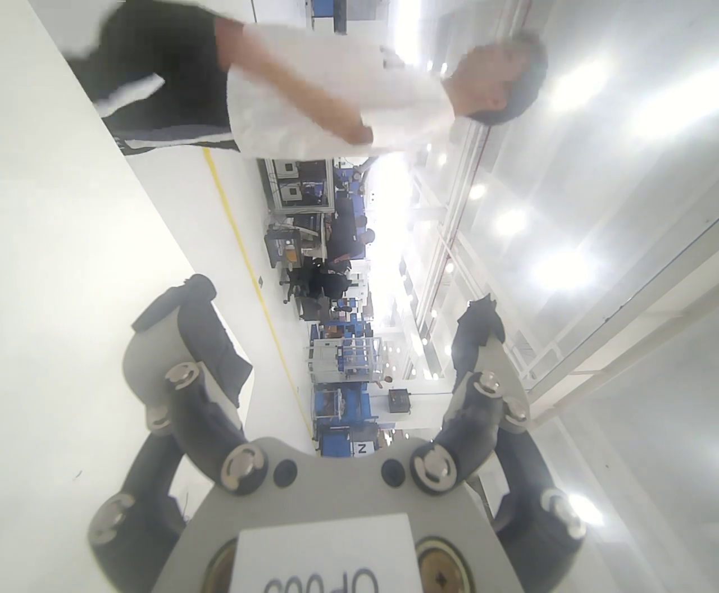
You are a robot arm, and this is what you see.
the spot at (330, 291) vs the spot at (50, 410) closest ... spot at (50, 410)
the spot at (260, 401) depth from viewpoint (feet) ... 10
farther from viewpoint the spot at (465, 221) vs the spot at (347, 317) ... spot at (347, 317)
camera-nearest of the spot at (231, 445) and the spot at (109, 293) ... spot at (231, 445)
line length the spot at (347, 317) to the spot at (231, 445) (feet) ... 21
